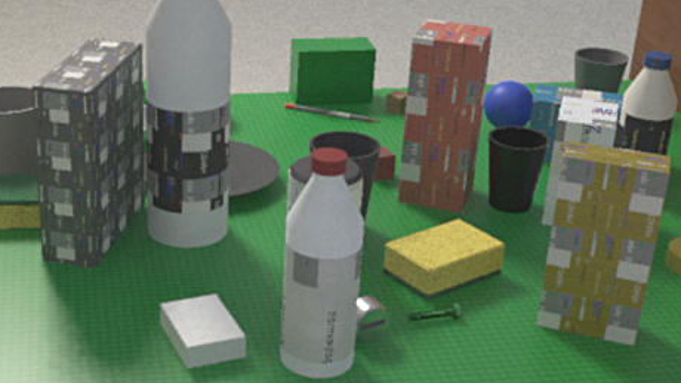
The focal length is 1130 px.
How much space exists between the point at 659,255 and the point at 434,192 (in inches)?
9.76

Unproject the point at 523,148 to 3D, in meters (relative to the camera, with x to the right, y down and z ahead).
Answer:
(0.200, -0.047, 1.280)

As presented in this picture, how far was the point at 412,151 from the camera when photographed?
4.267ft

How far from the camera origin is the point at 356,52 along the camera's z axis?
157.8cm

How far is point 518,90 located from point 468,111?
272 millimetres

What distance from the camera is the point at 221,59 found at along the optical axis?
1.13 meters

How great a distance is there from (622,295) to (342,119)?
1.917 feet

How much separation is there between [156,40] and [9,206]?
0.26 m

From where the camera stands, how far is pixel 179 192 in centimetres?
117.0

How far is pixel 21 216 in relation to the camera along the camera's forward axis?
1203 millimetres

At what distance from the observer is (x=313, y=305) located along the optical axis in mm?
968

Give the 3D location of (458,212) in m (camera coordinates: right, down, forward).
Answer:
(0.133, 0.024, 1.316)

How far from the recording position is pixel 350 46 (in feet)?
5.21

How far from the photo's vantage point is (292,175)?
1125mm

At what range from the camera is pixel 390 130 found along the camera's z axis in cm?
152.8

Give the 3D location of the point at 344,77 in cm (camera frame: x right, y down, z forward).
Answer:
(0.5, -15.9, 159.0)
